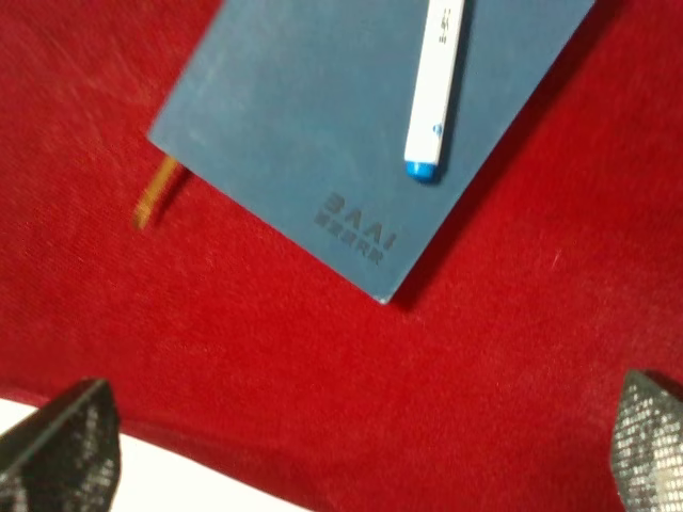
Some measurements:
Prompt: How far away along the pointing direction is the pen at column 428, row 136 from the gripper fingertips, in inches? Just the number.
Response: 8

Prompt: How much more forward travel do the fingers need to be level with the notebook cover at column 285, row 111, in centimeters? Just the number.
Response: 24

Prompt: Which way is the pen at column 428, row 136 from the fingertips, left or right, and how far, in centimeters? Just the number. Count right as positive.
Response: 4

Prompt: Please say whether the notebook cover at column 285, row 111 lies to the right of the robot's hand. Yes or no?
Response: No.

